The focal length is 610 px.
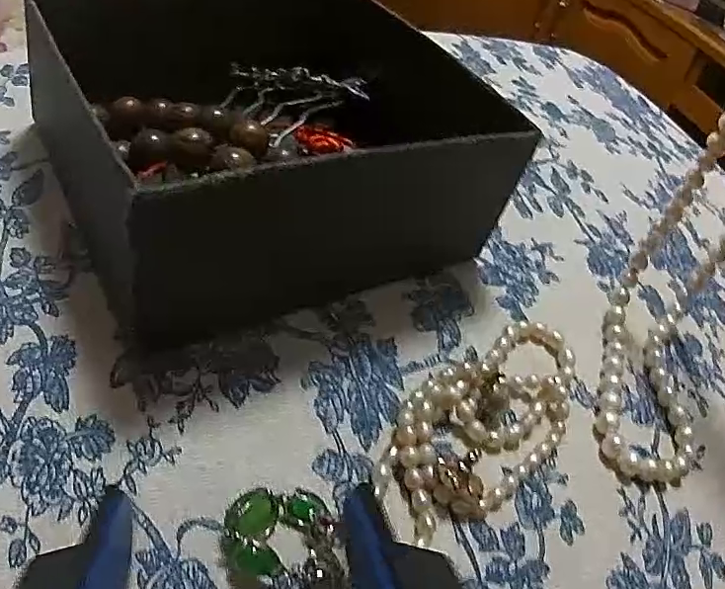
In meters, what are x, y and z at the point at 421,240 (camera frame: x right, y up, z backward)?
(0.018, 0.016, -0.185)

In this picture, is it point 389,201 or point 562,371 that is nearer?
point 389,201

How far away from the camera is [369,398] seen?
6.48 inches

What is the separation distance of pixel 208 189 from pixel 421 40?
0.410 ft

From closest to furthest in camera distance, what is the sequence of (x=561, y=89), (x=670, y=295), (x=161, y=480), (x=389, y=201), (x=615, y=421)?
(x=161, y=480) → (x=389, y=201) → (x=615, y=421) → (x=670, y=295) → (x=561, y=89)

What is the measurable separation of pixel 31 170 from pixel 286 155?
0.299 feet

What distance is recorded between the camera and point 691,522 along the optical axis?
0.170 metres

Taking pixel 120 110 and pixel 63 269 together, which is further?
pixel 120 110

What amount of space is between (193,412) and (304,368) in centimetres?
3.4

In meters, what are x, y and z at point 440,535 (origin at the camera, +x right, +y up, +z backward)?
(0.021, -0.059, -0.143)

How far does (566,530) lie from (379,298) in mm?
90

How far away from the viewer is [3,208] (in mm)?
173

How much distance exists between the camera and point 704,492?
180mm

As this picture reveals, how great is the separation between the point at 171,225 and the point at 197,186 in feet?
0.034

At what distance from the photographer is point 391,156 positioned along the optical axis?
146 millimetres

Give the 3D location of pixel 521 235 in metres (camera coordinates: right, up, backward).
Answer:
(0.064, 0.024, -0.239)

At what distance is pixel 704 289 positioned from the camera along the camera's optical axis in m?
0.264

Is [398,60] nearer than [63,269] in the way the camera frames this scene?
No

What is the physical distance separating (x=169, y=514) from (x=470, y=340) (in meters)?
0.107

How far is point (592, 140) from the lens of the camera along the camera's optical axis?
13.03 inches

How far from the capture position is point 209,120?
0.192 metres

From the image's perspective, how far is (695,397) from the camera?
0.210 m

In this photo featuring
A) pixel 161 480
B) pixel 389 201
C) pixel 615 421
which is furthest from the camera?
pixel 615 421
